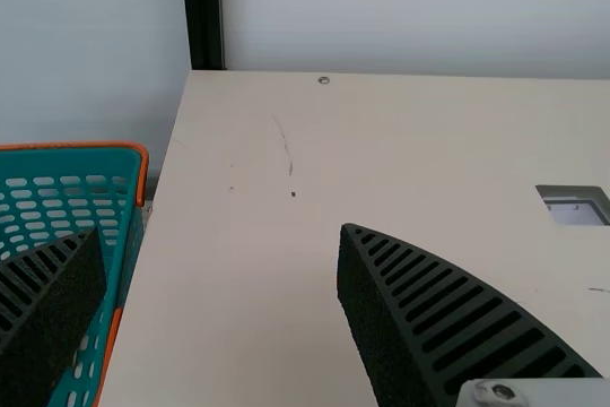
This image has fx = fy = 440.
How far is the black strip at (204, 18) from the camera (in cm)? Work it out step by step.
Physical size ≈ 3.9 cm
Opposite edges: (187, 20), (221, 18)
Size in pixels = √((221 - 187)² + (20 - 18)²) = 34 px
Depth = focal length × physical size / size in pixels = 440 × 3.9 / 34 = 50.5 cm
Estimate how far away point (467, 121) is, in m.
0.48
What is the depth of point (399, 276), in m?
0.10
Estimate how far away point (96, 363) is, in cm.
32.3
